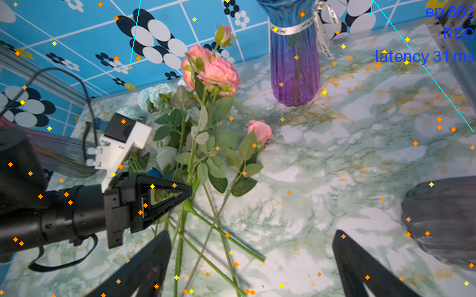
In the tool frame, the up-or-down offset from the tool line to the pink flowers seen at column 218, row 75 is 2.6 in up.
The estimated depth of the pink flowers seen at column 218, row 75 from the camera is 9.2 in.
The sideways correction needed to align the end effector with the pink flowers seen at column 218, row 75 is 1.7 in left.
